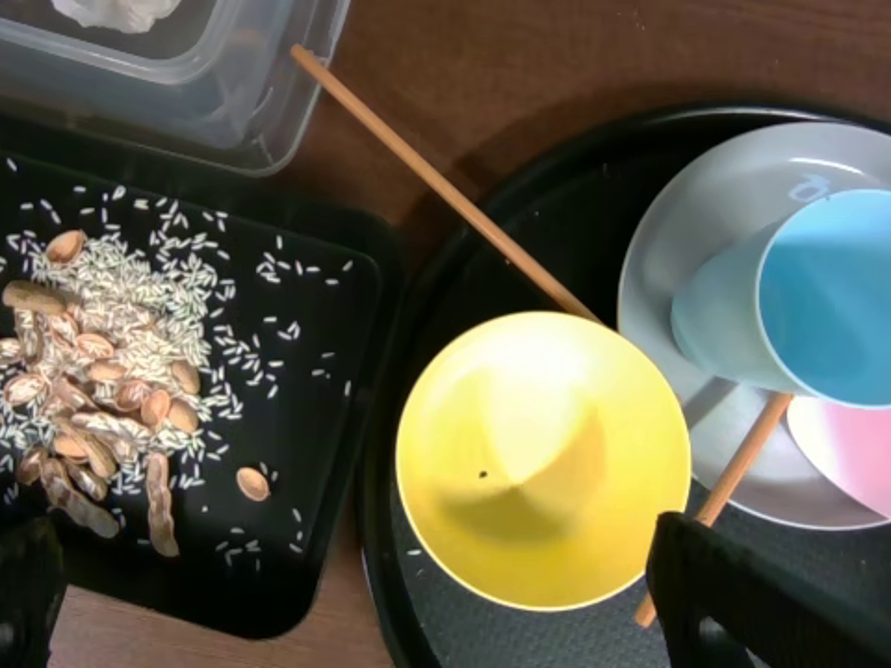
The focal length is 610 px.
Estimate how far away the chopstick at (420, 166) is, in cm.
28.7
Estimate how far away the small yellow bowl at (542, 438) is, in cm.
25.9
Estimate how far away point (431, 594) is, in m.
0.285
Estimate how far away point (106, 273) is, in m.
0.295
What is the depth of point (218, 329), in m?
0.294
